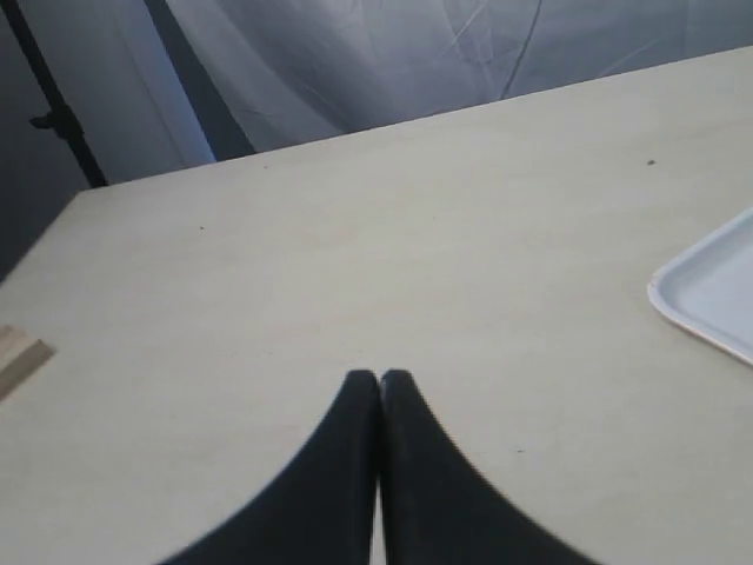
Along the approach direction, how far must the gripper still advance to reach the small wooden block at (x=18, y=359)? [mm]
270 mm or so.
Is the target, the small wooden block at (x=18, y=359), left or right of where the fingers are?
Left, that's it.
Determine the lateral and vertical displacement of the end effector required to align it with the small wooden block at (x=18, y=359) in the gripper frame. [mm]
Shift 260 mm left and 147 mm down.
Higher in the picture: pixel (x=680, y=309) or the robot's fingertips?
In the picture, pixel (x=680, y=309) appears higher than the robot's fingertips.
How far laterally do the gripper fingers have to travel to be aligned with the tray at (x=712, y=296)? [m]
Roughly 0.193 m right for the tray at (x=712, y=296).
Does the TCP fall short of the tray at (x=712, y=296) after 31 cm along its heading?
no
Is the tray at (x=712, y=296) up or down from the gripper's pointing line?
It's down.
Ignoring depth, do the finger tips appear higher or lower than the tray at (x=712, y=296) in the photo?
The finger tips are lower in the photo.
